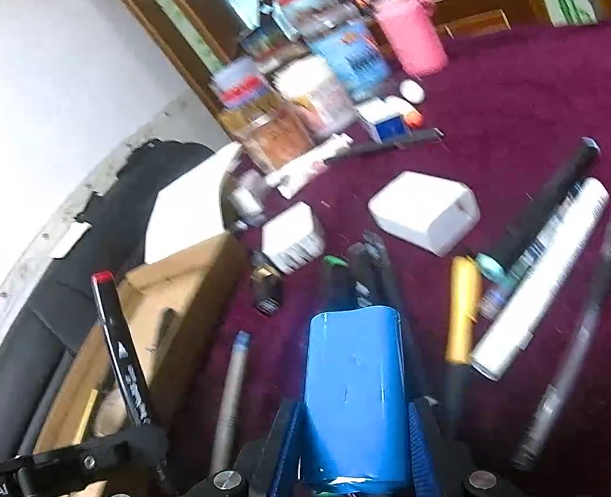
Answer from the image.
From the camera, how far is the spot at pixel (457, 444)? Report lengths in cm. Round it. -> 8 centimetres.
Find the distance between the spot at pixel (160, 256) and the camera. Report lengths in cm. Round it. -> 45 centimetres.
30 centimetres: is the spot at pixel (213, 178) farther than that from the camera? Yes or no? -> Yes.
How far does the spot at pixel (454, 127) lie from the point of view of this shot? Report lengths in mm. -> 336 millimetres.
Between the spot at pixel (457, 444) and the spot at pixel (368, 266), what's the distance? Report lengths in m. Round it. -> 0.15 metres.
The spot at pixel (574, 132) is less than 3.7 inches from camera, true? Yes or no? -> No.
